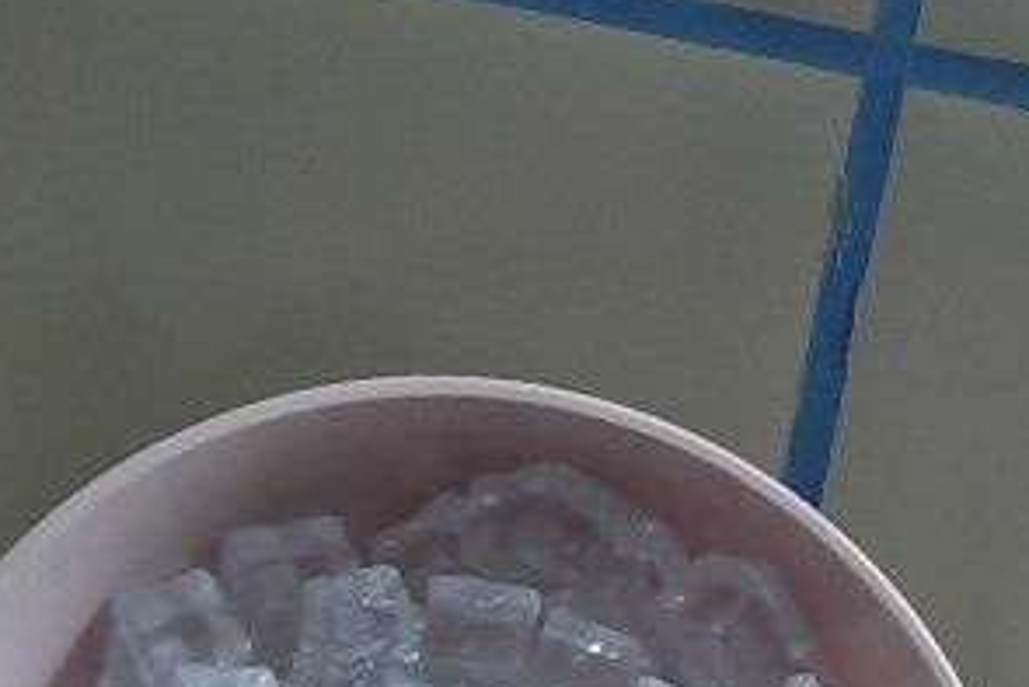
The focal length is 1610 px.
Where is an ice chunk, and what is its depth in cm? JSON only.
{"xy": [176, 622], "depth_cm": 31.2}
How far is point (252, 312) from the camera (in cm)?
36.9
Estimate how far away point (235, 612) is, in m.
0.315
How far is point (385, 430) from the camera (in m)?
0.287
